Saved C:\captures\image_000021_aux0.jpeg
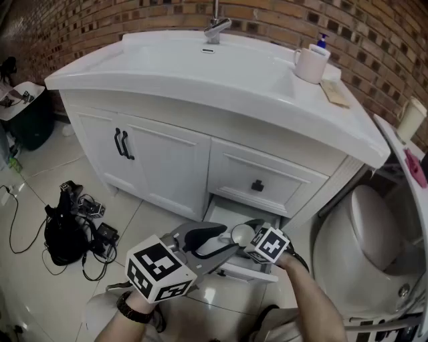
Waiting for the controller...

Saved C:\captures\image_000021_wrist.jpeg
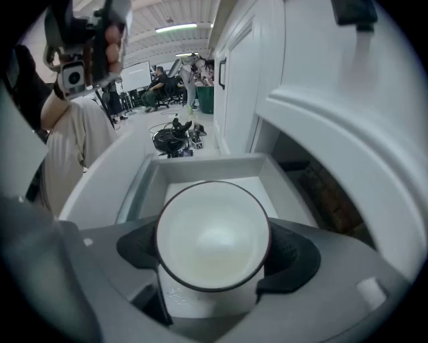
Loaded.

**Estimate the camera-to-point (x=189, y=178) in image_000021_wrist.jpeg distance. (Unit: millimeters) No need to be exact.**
199 mm

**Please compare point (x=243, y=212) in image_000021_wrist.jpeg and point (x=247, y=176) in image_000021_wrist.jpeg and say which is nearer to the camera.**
point (x=243, y=212) in image_000021_wrist.jpeg

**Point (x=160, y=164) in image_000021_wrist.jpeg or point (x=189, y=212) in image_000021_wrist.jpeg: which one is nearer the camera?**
point (x=189, y=212) in image_000021_wrist.jpeg

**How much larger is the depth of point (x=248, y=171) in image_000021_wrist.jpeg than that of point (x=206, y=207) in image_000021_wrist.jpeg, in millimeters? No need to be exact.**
129 mm

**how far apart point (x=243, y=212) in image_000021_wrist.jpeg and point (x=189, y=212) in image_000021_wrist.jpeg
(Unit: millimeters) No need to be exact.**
40 mm

